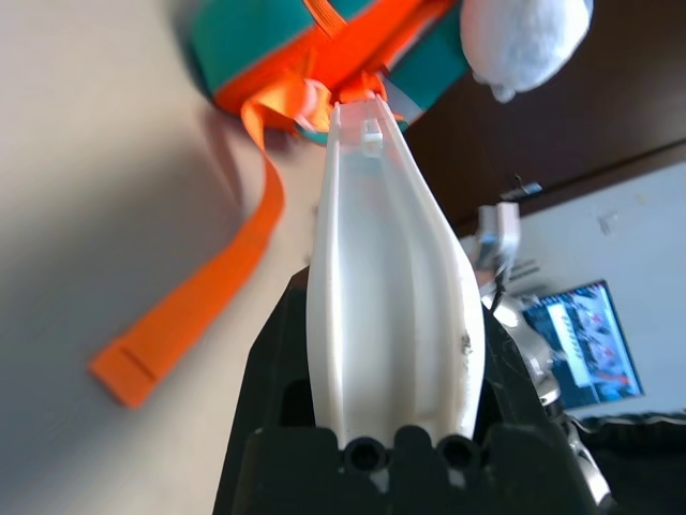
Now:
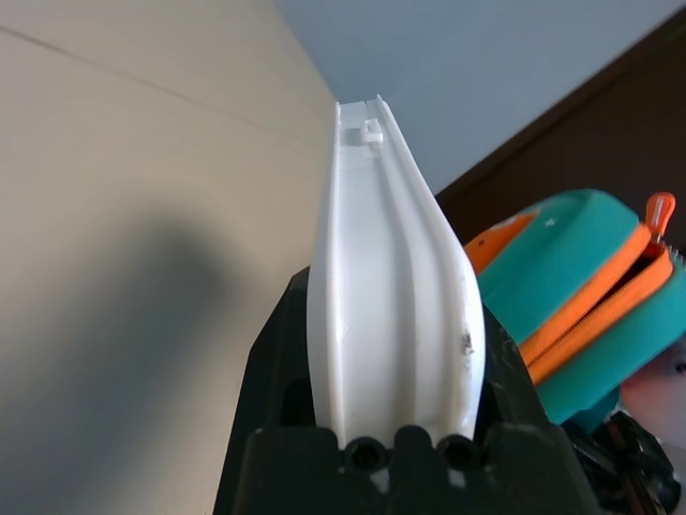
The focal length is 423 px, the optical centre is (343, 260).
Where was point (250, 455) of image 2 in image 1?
on the gripper
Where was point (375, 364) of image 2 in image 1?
moved
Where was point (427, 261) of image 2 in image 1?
moved
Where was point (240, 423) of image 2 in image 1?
on the gripper
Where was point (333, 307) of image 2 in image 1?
moved
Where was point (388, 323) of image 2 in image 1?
moved
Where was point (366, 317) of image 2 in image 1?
moved
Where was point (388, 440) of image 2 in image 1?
on the gripper
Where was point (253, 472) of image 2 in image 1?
on the gripper
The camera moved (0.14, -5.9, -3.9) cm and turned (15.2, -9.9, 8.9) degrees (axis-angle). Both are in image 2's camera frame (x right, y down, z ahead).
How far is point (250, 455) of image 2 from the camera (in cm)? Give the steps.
In image 1: it moves with the camera, so can't triangulate
Depth ≈ 6.4 cm
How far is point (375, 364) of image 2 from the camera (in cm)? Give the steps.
In image 1: it moved, so can't triangulate
Depth ≈ 8.0 cm
